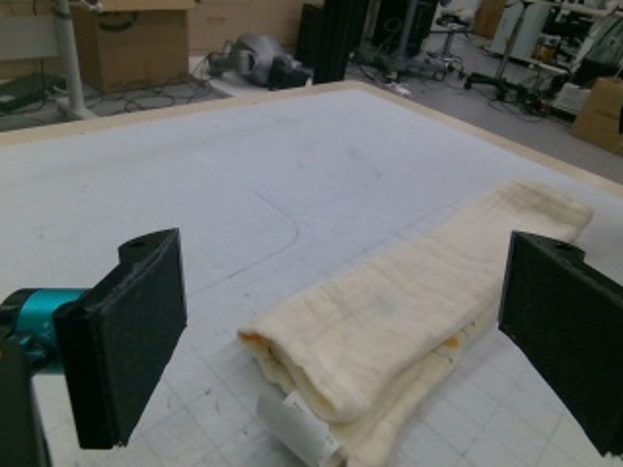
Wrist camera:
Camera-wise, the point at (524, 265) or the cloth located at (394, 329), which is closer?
That would be the point at (524, 265).
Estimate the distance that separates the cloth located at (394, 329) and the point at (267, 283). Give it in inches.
Looks like 3 inches.
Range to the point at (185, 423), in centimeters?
The point at (185, 423) sits about 18 centimeters away.
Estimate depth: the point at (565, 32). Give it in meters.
Depth: 3.45 meters.
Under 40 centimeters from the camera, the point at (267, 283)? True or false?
True.
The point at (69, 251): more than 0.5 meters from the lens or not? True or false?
False.
